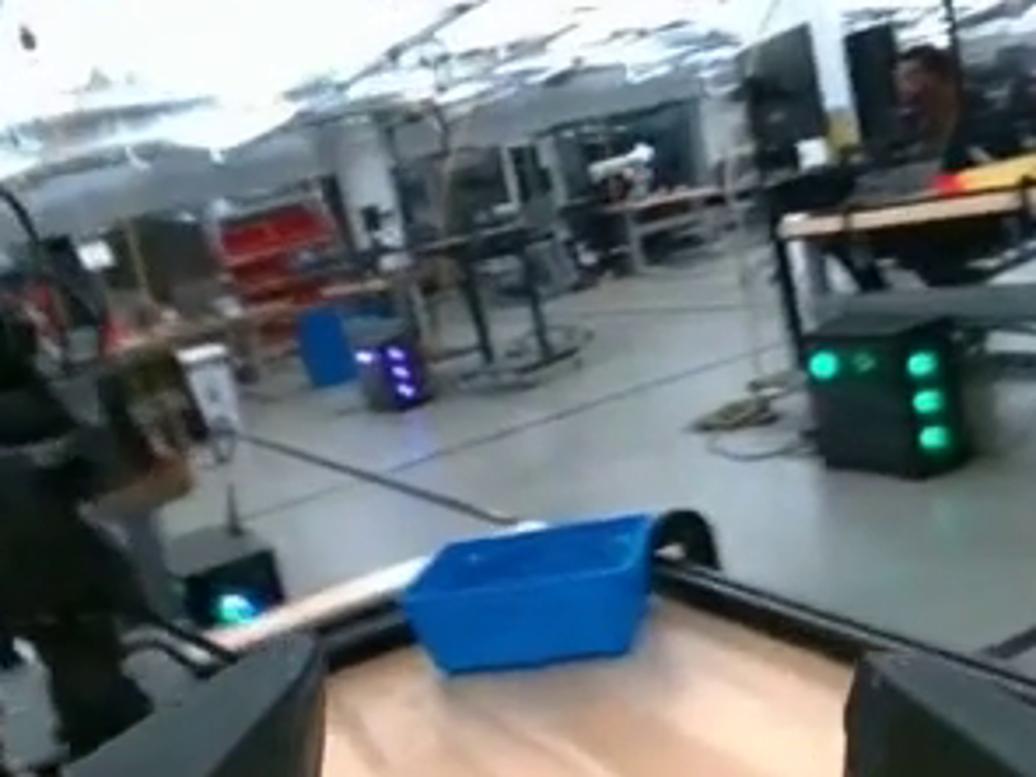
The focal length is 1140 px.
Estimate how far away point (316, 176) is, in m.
5.43
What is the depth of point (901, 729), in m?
0.09
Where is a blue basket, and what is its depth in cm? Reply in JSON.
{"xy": [526, 600], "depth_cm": 69.7}
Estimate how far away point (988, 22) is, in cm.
381.2
